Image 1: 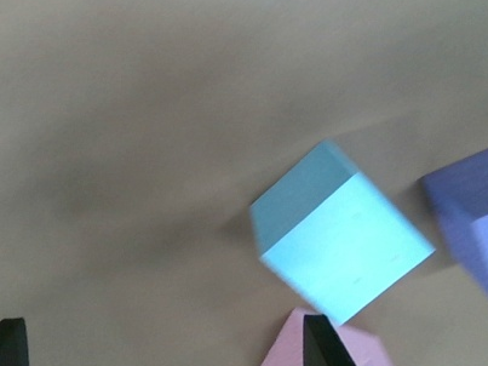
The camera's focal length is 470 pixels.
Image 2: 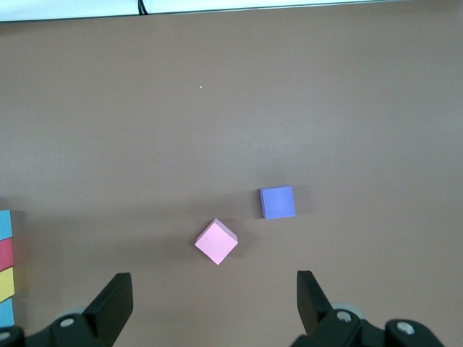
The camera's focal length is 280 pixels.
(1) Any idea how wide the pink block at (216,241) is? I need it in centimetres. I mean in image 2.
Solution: To fit around the pink block at (216,241), the fingers should spread 6.6 centimetres.
